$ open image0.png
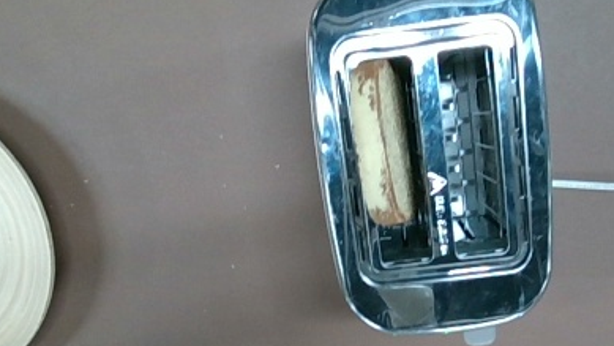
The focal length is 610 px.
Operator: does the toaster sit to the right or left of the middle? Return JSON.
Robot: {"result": "right"}
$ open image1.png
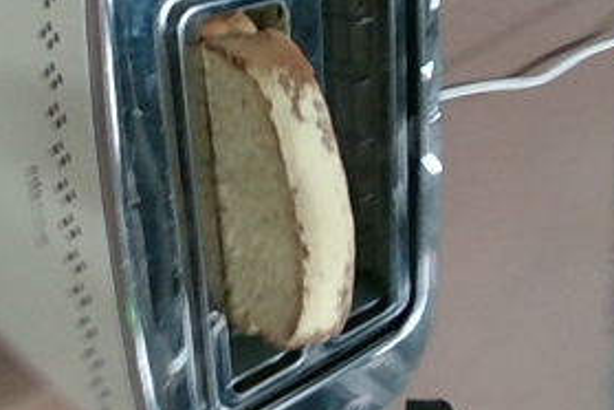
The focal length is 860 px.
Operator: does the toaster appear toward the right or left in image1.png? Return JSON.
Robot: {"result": "left"}
